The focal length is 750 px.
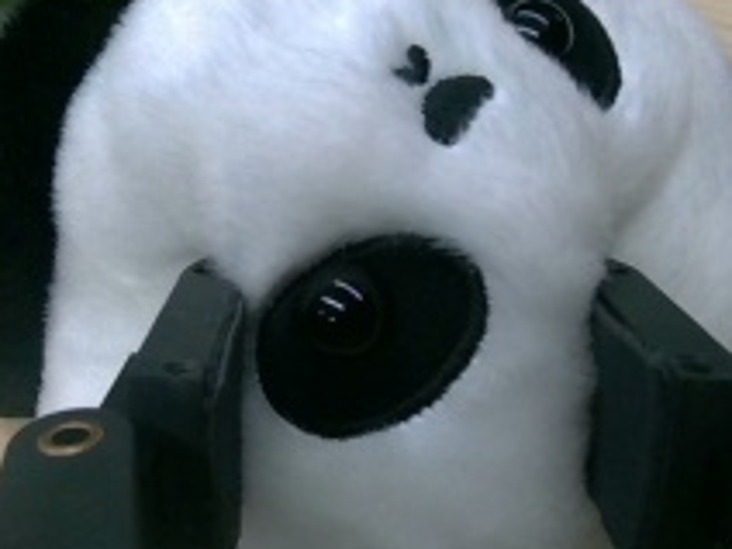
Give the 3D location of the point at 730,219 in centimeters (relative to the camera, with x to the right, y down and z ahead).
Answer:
(4.7, -0.7, 9.7)

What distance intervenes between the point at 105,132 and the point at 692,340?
0.07 metres

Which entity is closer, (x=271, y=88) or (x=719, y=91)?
(x=271, y=88)

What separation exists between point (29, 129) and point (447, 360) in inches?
3.14

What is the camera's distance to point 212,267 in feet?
0.28

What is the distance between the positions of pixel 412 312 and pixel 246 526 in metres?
0.03

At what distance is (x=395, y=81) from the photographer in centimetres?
7.8

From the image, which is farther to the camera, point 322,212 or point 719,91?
point 719,91

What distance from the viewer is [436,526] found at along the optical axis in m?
0.08

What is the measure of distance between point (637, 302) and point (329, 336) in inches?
1.30

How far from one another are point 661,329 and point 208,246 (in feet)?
0.16

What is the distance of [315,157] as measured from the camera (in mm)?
76

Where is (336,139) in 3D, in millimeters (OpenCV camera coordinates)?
(-3, -14, 76)

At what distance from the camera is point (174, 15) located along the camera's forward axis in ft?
0.26

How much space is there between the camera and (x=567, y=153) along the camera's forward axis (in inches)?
3.23

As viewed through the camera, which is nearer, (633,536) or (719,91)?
(633,536)

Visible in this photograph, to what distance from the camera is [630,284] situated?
0.278 feet

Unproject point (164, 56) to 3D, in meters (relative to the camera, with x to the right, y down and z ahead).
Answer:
(-0.022, -0.023, 0.079)

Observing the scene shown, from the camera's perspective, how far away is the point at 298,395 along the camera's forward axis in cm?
8.3

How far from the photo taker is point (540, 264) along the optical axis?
8.1 cm
